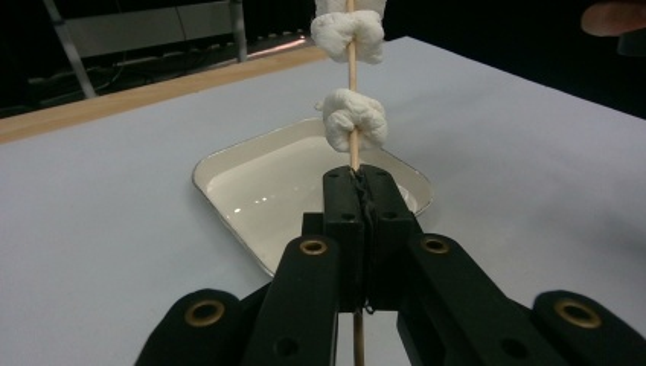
> depth of the skewer @ (352, 144)
(in centimeters) Number only.
9.5
> farther from camera: point (392, 252) than point (119, 285)?
no
> Less than 30cm between the lens and point (92, 273)?
yes
> Range to point (313, 150) in centimeters? Number only.
32.0
> What depth would a depth sensor at the camera report for point (418, 60) in centimeters? Number only.
51.3
